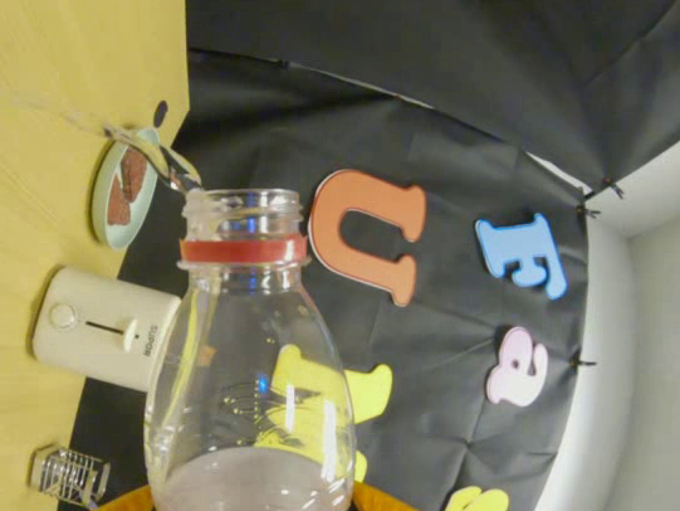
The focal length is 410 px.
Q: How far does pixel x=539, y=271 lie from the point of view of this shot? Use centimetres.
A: 122
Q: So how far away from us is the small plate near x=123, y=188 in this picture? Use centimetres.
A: 50
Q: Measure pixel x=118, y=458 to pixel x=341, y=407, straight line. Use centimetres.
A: 75
